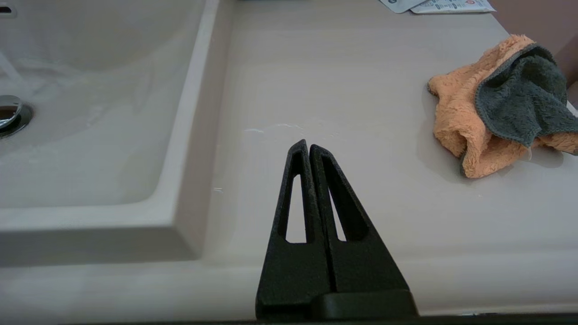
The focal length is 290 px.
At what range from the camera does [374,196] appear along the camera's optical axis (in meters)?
0.248

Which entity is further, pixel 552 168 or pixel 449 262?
pixel 552 168

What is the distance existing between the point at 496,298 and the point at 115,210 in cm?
26.7

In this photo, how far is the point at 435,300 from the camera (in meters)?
0.201

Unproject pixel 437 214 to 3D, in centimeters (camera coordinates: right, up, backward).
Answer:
(12.2, -4.0, -23.7)

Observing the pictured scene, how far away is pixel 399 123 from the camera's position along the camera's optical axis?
0.291 meters

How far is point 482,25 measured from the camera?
0.377 metres

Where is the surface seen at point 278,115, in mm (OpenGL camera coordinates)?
(-12, 52, -300)

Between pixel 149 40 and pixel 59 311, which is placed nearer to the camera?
pixel 59 311

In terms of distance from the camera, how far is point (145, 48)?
0.385 metres

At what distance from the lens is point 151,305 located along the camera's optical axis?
0.206m

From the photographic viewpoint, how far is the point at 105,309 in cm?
20.4

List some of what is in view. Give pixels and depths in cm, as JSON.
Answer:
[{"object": "orange-tan towel", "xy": [492, 117], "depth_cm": 24.5}]

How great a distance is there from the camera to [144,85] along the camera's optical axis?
36.7 centimetres

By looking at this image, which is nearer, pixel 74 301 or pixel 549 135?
pixel 74 301

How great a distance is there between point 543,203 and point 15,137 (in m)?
0.562

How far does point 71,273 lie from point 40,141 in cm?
21.8

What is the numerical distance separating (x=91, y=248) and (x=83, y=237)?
1.7 centimetres
